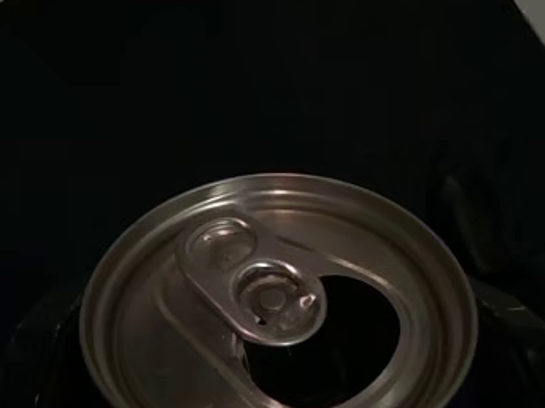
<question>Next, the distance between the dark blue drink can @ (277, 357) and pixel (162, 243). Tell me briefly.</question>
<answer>Looks like 23 millimetres.</answer>
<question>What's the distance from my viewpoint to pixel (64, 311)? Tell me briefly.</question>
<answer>Roughly 79 millimetres from the viewpoint.</answer>
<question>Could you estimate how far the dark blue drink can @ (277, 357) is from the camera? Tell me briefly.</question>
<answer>76 millimetres from the camera.</answer>
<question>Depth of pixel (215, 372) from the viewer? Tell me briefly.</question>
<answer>Depth: 74 millimetres.</answer>
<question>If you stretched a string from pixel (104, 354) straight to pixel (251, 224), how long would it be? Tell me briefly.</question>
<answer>Close to 26 millimetres.</answer>
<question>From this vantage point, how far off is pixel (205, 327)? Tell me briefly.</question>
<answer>78 millimetres from the camera.</answer>
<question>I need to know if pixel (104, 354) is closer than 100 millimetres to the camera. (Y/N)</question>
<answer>Y</answer>
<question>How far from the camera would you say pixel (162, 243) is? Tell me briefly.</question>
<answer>Close to 86 millimetres.</answer>
